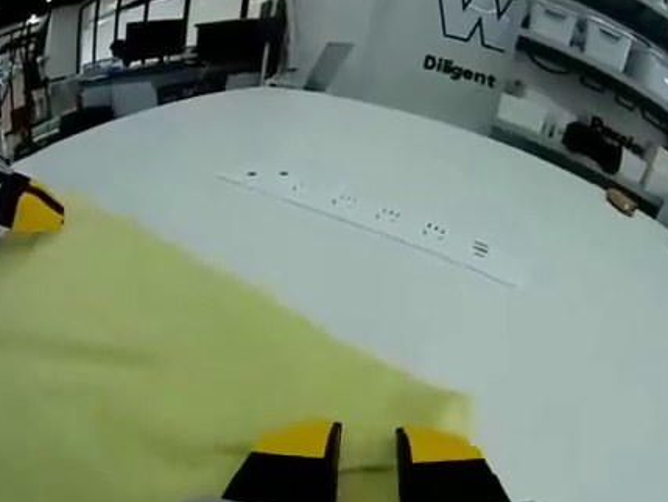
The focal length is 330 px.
Point (584, 342) sits 0.175 meters from the camera.
The distance between the lens and point (332, 367) is 0.144 meters.
Behind point (217, 420), at a greater camera distance, sits point (265, 81), by 2.134 meters.
The nearer to the camera, of point (287, 289) and point (611, 95), is point (287, 289).
Point (393, 180) is at a depth of 0.356 meters.
distance from point (217, 420) to point (611, 95) is roughly 2.680 meters
